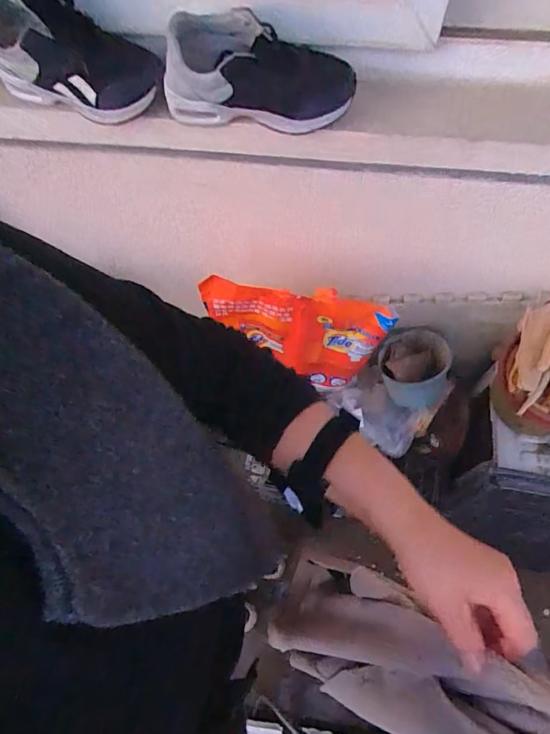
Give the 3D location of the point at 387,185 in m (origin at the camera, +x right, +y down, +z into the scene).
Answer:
(0.170, -0.265, 0.682)

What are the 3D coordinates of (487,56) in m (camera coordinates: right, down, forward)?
(0.261, -0.374, 0.578)

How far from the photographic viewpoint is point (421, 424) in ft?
3.10

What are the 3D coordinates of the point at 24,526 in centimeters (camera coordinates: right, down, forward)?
(-10.7, 6.9, 17.3)

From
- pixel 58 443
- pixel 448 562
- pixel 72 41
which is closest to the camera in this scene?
pixel 58 443

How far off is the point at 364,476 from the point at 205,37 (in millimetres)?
560

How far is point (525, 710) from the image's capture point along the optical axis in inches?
10.07

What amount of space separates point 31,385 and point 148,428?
75 mm

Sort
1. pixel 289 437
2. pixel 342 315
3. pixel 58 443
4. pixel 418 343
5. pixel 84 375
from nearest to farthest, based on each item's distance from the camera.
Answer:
pixel 58 443 < pixel 84 375 < pixel 289 437 < pixel 342 315 < pixel 418 343

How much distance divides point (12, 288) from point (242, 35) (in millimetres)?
521

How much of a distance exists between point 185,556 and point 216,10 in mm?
635

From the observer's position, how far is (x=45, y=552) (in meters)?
0.17

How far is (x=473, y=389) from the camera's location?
0.99m

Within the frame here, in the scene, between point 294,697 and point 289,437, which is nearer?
point 289,437

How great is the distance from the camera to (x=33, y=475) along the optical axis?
184 mm

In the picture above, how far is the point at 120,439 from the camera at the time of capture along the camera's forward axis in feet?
0.76

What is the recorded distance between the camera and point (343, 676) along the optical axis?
496 mm

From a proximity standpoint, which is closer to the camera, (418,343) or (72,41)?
(72,41)

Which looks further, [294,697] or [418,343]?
[294,697]

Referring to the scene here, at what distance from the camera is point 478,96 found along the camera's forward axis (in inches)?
23.79

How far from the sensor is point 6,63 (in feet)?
2.03

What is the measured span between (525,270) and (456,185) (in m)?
0.23

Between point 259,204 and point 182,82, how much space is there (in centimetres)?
20.9
